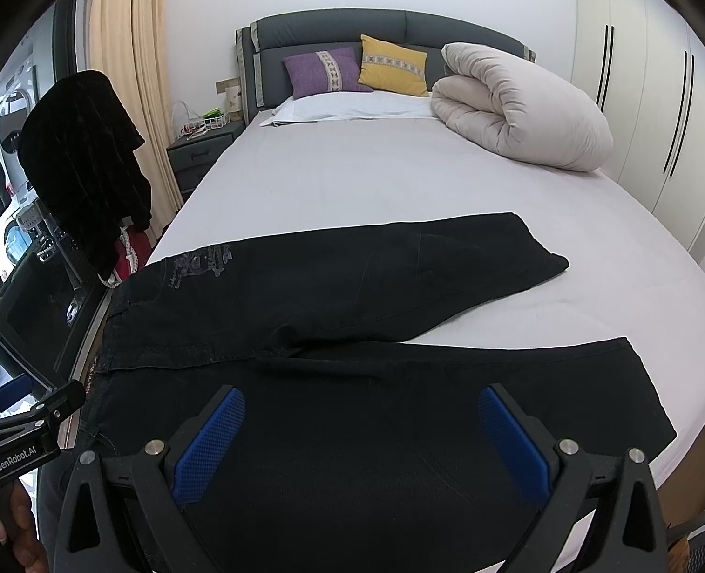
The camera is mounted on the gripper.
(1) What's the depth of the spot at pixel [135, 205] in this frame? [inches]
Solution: I'd say 40.0 inches.
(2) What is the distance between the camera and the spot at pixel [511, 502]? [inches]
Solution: That's 6.2 inches.
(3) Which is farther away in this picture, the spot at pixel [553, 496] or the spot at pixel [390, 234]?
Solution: The spot at pixel [390, 234] is deeper.
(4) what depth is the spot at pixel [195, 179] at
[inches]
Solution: It's about 57.3 inches away.
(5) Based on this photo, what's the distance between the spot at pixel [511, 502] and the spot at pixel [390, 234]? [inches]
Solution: About 14.4 inches, straight-line.
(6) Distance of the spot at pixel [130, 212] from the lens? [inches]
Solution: Depth: 39.4 inches.
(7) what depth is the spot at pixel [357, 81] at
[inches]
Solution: Close to 48.2 inches.
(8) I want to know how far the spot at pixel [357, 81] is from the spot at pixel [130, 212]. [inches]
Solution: That's roughly 50.7 inches.
